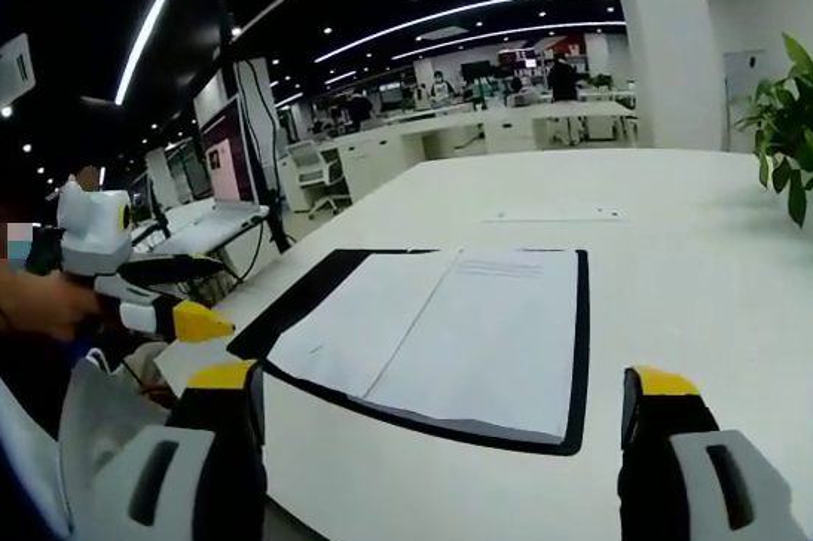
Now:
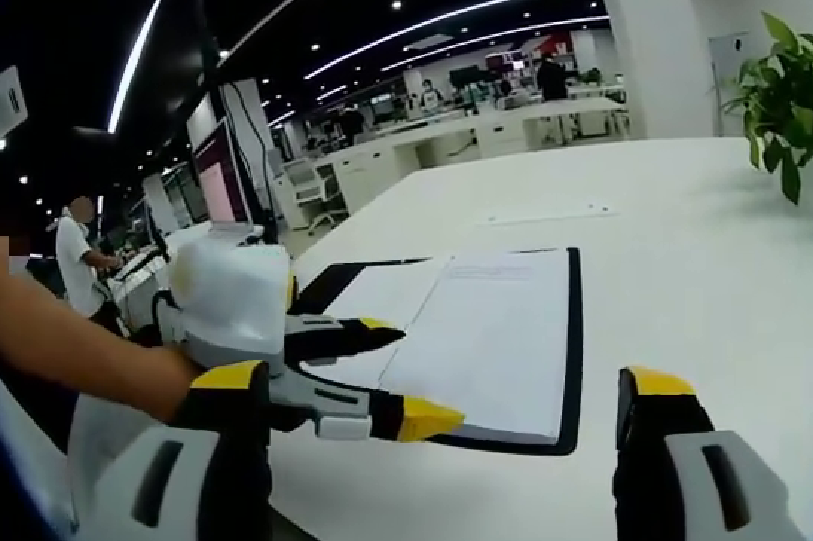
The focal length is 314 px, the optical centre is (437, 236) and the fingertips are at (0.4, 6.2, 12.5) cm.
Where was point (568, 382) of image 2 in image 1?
[575, 382]
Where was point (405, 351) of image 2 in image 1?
[410, 344]
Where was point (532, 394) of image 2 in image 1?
[538, 393]
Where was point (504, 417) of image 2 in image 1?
[511, 415]
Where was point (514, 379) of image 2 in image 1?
[522, 377]
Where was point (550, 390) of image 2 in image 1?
[557, 389]
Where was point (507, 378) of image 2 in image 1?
[514, 375]
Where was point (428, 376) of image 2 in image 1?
[433, 370]
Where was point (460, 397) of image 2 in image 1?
[466, 394]
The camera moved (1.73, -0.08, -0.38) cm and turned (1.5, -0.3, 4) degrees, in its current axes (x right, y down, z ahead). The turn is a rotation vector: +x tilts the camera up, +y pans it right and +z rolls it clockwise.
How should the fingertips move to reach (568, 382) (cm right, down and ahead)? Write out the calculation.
In image 1: (575, 382)
Lens distortion: too large to triangulate
Estimated depth: about 24.3 cm
Right of the camera: about 11.7 cm
Down from the camera: about 13.1 cm
Offset = (right, down, depth) - fingertips = (11.7, 13.1, 24.3) - (0.4, 6.2, 12.5) = (11.3, 6.9, 11.8) cm
Would the fingertips close on that exact spot? no
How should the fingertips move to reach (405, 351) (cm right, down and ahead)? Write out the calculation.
In image 1: (410, 344)
Lens distortion: too large to triangulate
Estimated depth: about 33.5 cm
Right of the camera: about -3.7 cm
Down from the camera: about 12.9 cm
Offset = (right, down, depth) - fingertips = (-3.7, 12.9, 33.5) - (0.4, 6.2, 12.5) = (-4.1, 6.7, 21.0) cm
Would the fingertips close on that exact spot? no
